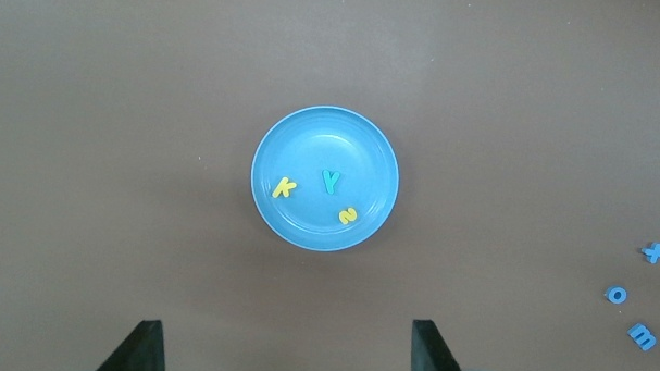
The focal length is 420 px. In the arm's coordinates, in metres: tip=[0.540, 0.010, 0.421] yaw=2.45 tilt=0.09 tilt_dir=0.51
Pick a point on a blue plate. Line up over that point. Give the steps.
Blue plate: pixel (325, 170)
Going straight down, the gripper lands at: (318, 161)
Offset right in the image ~ 0.010 m
Offset up in the image ~ -0.012 m
Image right, in the arm's axes = (cos(yaw), sin(yaw)) = (cos(2.45), sin(2.45)) = (-0.770, 0.638)
Image up, in the arm's axes = (-sin(yaw), cos(yaw)) = (-0.638, -0.770)
Move = offset right * image right + offset up * image up = 0.010 * (-0.770, 0.638) + (-0.012) * (-0.638, -0.770) = (0.000, 0.016) m
Goal = tip + move = (0.540, 0.010) + (0.000, 0.016) = (0.540, 0.026) m
Distance to move = sqrt(0.000**2 + 0.016**2) = 0.016 m
Lined up before the move (within 0.02 m)? 0.016 < 0.02, so yes
